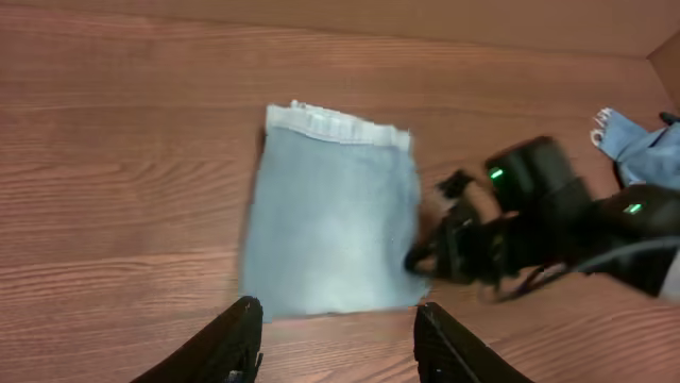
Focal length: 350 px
Input: Relative to the hand, does the cloth seen at (334, 221) fall on the left or right?
Output: That's left.
Input: How far in front of the tool tip does the cloth seen at (334, 221) sit along the gripper's pointing direction, ignoring sideways offset? (in cm) No need to be exact.
Output: About 34 cm.
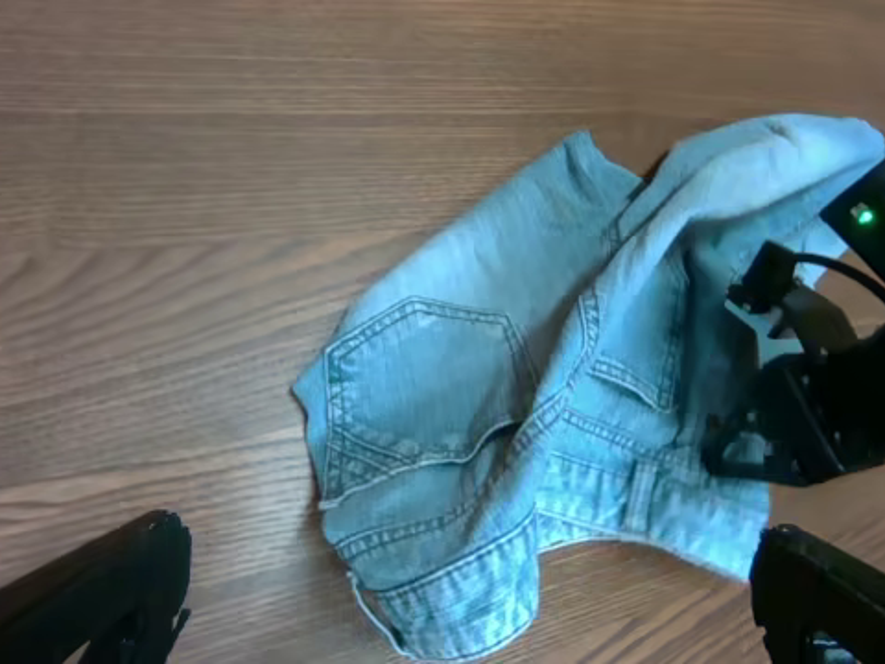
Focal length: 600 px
Input: Relative to the hand, does the denim seen at (513, 388) fall on the left or right?
Output: That's right.
Input: How far in front of the tool tip does the denim seen at (513, 388) sit along the gripper's pointing direction, ignoring sideways offset? (in cm) No need to be exact.
Output: About 26 cm.
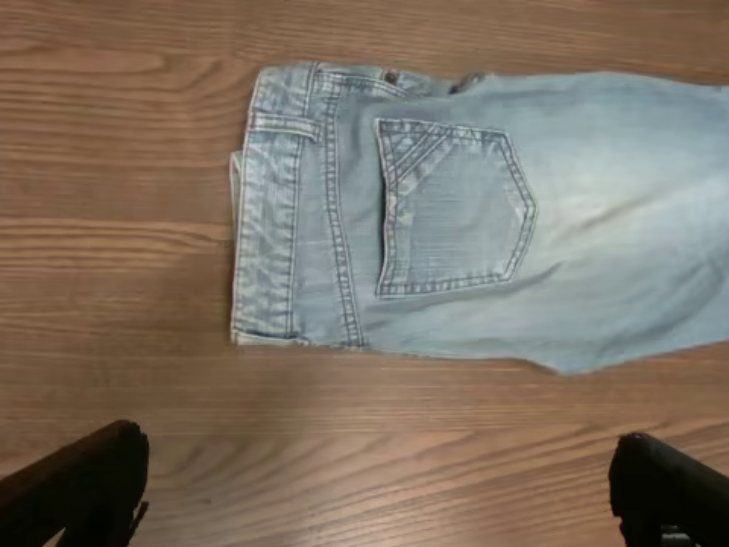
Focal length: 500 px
Input: Relative to the hand, does the denim fall on the left or right?
Output: That's right.
Input: How far in front of the tool tip does the denim sit along the gripper's pointing direction, ignoring sideways offset? (in cm) No need to be exact.
Output: About 30 cm.
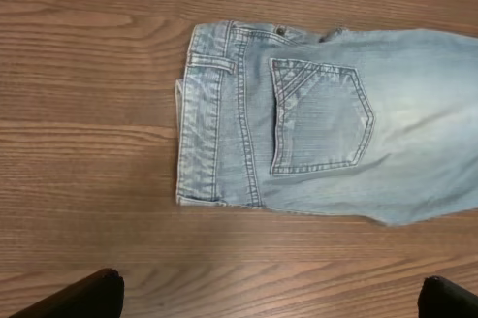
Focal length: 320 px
Input: Relative to the hand, does the denim fall on the left or right?
Output: That's right.
Input: How far in front of the tool tip does the denim sit along the gripper's pointing direction, ignoring sideways offset? (in cm) No need to be exact.
Output: About 31 cm.
